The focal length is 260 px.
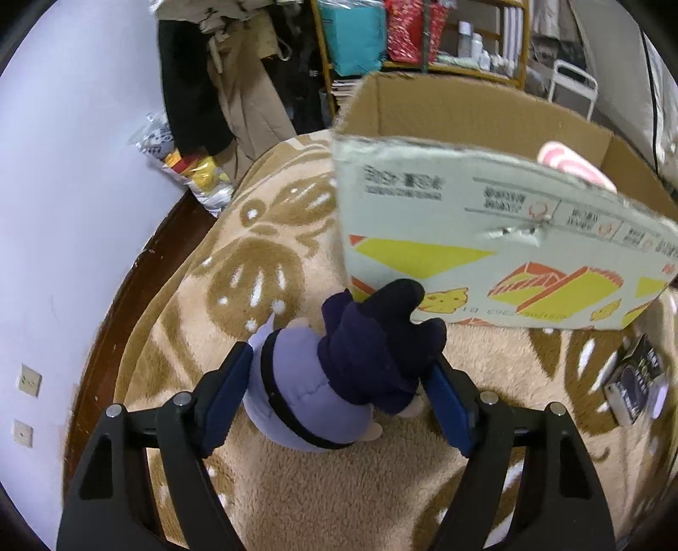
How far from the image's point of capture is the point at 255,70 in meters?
0.602

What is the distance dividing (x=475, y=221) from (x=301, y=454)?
14.5 cm

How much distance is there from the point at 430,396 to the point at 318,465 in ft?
0.261

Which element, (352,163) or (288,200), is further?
(288,200)

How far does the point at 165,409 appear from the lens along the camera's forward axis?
62 millimetres

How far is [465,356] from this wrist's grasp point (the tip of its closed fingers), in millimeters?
81

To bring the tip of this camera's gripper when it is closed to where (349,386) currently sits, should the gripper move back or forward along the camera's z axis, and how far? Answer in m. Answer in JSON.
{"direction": "back", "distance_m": 0.040}

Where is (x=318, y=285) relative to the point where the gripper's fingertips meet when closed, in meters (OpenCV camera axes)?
(-0.012, -0.028, 0.063)

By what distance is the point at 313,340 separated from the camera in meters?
0.106

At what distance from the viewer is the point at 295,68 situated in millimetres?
717

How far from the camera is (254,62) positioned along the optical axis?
580mm

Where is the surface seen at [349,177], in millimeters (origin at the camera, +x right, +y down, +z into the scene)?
(5, -31, 78)

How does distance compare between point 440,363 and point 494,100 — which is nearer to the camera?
point 440,363

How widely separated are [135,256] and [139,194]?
231mm

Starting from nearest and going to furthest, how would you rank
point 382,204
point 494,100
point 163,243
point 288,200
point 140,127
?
point 382,204, point 494,100, point 288,200, point 140,127, point 163,243

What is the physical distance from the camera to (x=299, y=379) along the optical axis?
0.308 feet

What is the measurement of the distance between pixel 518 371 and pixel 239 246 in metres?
0.243

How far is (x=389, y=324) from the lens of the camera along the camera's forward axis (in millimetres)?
94

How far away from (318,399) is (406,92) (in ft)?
0.674

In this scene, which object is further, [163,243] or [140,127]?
[163,243]

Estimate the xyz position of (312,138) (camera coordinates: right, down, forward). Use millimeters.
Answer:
(-35, -208, 355)

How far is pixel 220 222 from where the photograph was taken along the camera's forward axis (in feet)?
0.891

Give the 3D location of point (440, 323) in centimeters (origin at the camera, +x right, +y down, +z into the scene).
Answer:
(4.5, 2.0, 10.4)

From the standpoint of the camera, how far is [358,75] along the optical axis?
2.149 ft

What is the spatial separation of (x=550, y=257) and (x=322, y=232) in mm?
177

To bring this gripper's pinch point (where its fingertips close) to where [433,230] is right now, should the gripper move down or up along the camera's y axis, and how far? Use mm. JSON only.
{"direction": "up", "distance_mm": 51}

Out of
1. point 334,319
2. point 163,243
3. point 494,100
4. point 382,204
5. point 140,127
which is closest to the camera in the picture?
point 382,204
